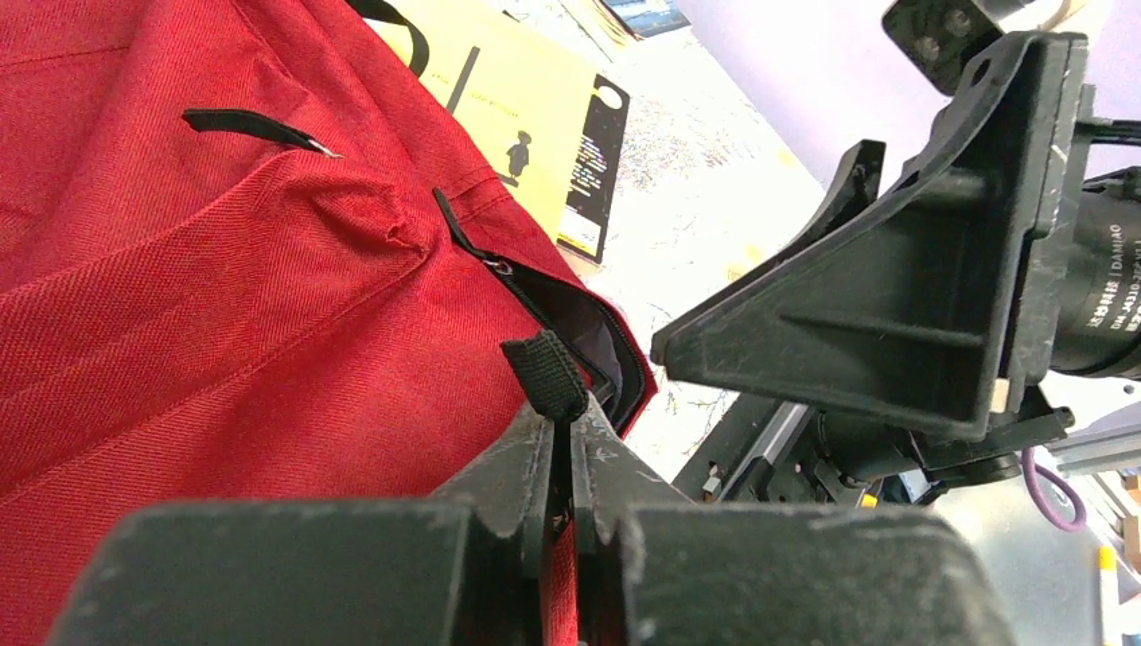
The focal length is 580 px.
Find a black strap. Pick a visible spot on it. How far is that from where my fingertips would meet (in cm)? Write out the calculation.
Where the fingertips would meet: at (564, 402), depth ≈ 14.9 cm
Black strap: at (540, 362), depth ≈ 10.8 cm
Ahead = object depth − fingertip depth = 10.8 − 14.9 = -4.1 cm
Right of the fingertips ≈ -0.4 cm
Down from the fingertips ≈ -1.2 cm
Total distance = √(ahead² + right² + down²) = √((-4.1)² + (-0.4)² + (-1.2)²) = 4.3 cm
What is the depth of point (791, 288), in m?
0.159
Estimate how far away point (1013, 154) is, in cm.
14.1
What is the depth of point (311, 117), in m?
0.249
